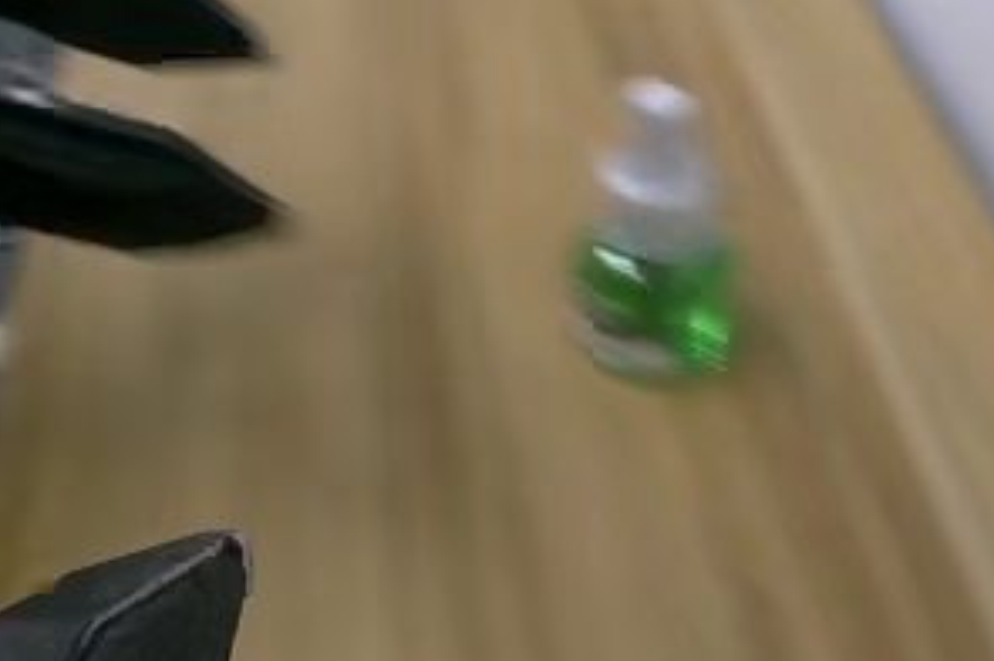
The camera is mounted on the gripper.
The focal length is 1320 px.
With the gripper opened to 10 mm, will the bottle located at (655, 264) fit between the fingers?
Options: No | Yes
No

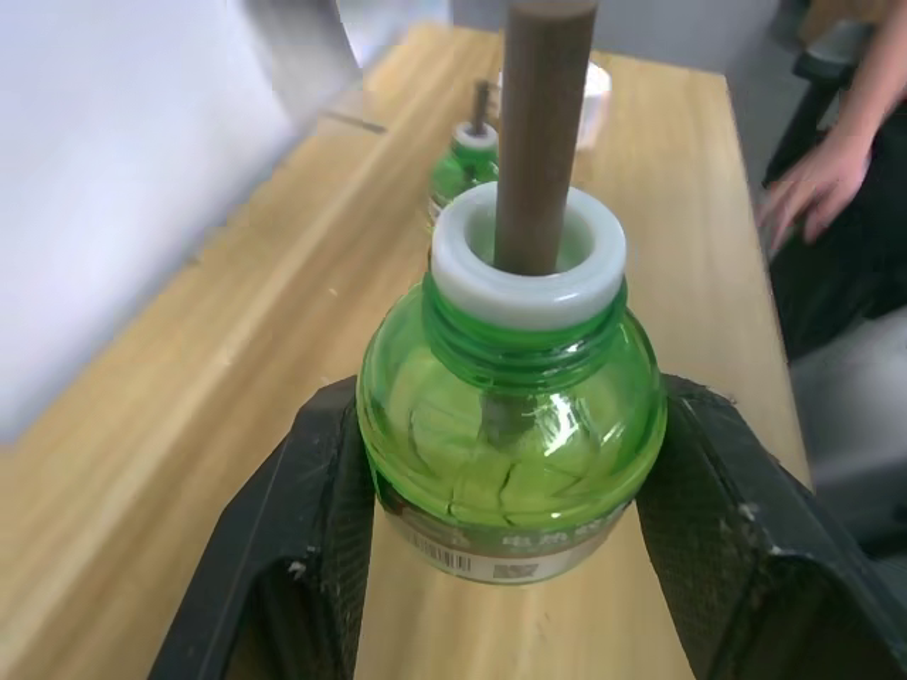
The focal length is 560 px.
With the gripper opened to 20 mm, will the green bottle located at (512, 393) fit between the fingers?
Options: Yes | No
No

